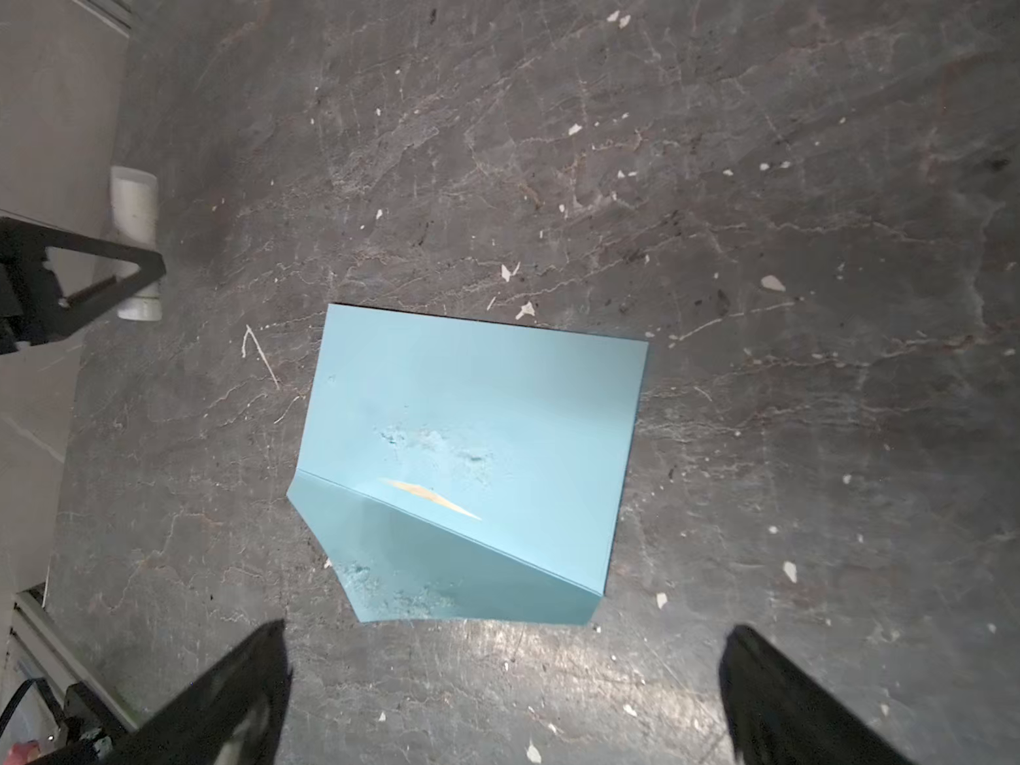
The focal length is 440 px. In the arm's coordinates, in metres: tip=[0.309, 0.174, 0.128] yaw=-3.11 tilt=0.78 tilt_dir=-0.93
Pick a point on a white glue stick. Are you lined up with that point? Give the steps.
White glue stick: at (136, 206)
Going straight down, the gripper lands at: (632, 549)
Error right in the image ≈ -0.324 m
Error up in the image ≈ 0.206 m
Image right, in the arm's axes = (cos(yaw), sin(yaw)) = (cos(-3.11), sin(-3.11)) = (-1.000, -0.032)
Image up, in the arm's axes = (-sin(yaw), cos(yaw)) = (0.032, -1.000)
Move = error right × image right + error up × image up = -0.324 × (-1.000, -0.032) + 0.206 × (0.032, -1.000) = (0.331, -0.196) m
New position = tip + move = (0.309, 0.174) + (0.331, -0.196) = (0.640, -0.022) m
Length of the move = √(0.331² + (-0.196)²) = 0.385 m
Lined up (within 0.02 m)? 0.385 ≥ 0.02, so no
